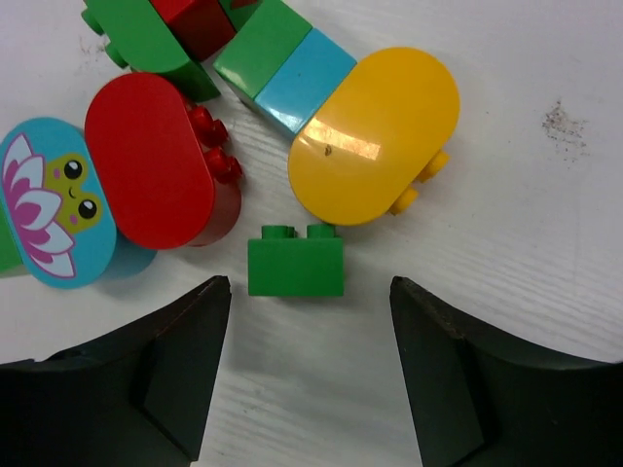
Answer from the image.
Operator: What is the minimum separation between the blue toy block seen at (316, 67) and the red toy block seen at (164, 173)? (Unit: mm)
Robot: 17
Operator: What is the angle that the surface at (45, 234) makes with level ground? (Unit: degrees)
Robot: 1
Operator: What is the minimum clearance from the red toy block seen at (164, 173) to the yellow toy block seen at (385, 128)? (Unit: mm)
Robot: 23
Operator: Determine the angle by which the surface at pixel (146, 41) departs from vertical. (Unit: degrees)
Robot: 88
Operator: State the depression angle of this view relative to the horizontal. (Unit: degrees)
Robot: 84
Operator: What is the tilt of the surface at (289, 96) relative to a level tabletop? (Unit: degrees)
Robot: 1
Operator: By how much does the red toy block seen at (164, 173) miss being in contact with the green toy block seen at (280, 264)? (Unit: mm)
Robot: 14
